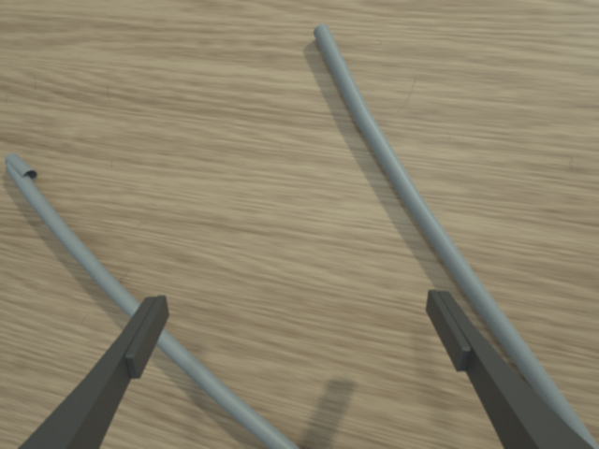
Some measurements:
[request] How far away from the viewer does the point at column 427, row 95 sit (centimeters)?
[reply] Roughly 15.3 centimeters
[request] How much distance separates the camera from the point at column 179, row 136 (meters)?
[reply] Roughly 0.172 meters
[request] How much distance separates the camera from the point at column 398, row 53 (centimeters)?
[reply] Roughly 15.8 centimeters
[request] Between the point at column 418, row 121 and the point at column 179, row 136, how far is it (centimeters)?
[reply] Roughly 10.2 centimeters
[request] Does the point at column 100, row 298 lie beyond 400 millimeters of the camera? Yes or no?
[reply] No
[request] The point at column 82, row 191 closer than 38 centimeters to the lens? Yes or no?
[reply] Yes
